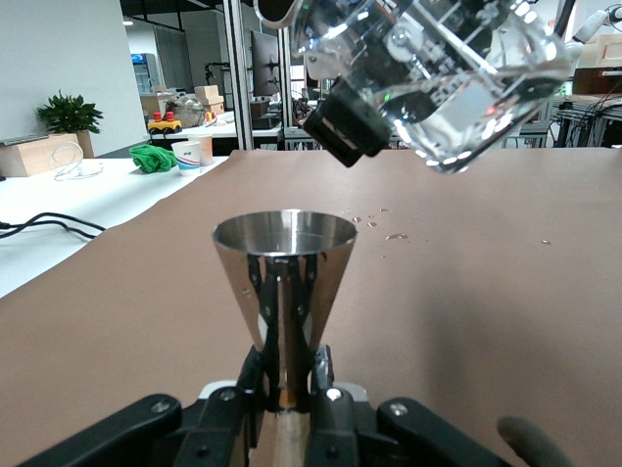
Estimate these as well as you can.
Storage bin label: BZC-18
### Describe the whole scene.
A black gripper holds a shiny metal cone-shaped cup above a brown-covered table, with a clear container tilted overhead and a few drops of liquid on the surface. Behind it is a white table with a plant, a green cloth, paper cups and cables. Further back is a cluttered workspace with boxes and metal frames.

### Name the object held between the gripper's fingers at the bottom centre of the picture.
It is a shiny metal cone-shaped cup, like a jigger.

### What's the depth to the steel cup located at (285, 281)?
104 millimeters.

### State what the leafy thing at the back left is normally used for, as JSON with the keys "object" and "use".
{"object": "potted plant", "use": "decorating a room"}

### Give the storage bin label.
BZC-18

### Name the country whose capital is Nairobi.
Kenya

